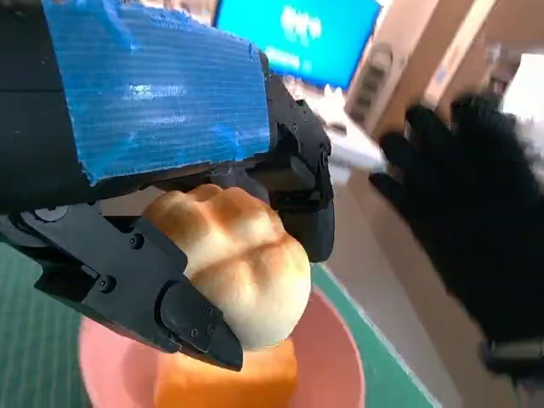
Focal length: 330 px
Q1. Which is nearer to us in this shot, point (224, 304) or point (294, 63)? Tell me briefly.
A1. Pretty sure it's point (224, 304).

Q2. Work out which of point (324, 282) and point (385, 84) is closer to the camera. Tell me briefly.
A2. It's point (324, 282).

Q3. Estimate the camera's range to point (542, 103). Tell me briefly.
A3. Roughly 226.9 cm.

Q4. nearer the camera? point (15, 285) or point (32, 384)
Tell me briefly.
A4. Pretty sure it's point (32, 384).

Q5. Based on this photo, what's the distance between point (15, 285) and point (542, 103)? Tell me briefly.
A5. roughly 298.1 cm

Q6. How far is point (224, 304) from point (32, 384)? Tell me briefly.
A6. That's roughly 24.8 cm.

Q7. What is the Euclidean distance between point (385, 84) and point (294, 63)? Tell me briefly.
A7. approx 368.3 cm

